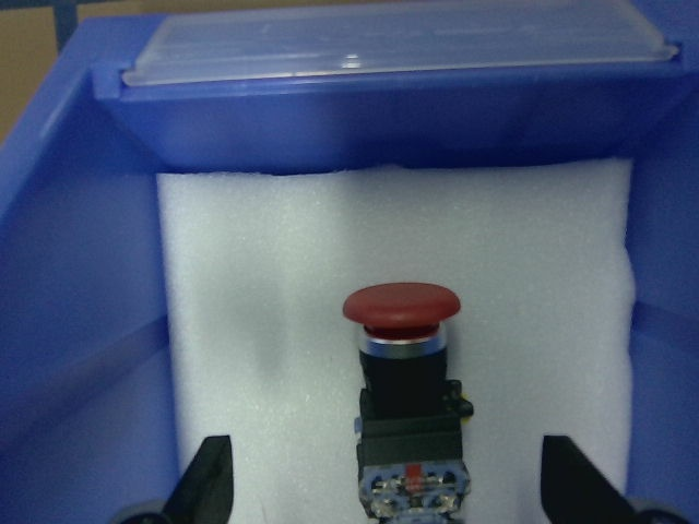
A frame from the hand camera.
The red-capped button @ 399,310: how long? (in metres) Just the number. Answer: 0.040
